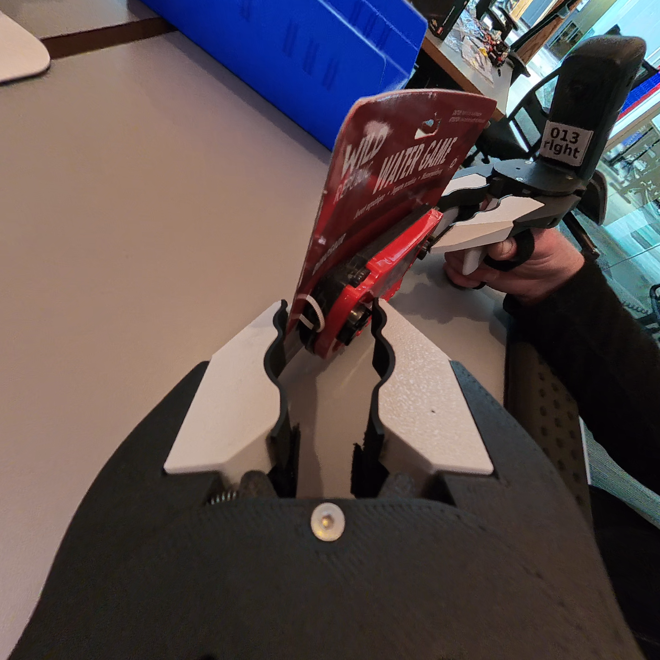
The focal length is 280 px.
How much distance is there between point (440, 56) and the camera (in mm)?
1094

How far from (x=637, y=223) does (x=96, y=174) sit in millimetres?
5526

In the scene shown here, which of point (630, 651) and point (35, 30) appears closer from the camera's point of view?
point (630, 651)

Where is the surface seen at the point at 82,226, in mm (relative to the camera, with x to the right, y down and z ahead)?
(-161, -67, 180)

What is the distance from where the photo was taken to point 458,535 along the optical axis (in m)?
0.05

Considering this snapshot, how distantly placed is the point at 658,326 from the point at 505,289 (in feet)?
11.29

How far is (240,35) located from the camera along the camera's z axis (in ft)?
0.91

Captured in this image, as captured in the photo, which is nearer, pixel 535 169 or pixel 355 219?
pixel 355 219

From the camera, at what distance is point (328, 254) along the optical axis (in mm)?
114

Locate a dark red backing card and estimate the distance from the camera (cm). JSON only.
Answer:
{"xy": [389, 200], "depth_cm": 13.6}

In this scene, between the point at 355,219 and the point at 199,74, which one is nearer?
the point at 355,219

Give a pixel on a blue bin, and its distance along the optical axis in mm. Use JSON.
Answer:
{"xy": [285, 46], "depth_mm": 268}

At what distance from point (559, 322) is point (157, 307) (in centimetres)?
38.7

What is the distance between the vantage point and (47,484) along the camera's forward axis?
130 millimetres

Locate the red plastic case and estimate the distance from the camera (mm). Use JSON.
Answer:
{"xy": [389, 264], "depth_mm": 136}

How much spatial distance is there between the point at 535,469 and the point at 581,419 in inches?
15.13

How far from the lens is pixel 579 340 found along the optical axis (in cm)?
30.0

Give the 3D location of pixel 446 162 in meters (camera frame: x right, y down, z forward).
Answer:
(0.070, -0.100, 0.166)

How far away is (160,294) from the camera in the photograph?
0.607ft

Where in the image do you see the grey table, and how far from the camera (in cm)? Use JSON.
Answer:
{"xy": [143, 214], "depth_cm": 20.1}

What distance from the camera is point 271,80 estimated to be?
297 mm
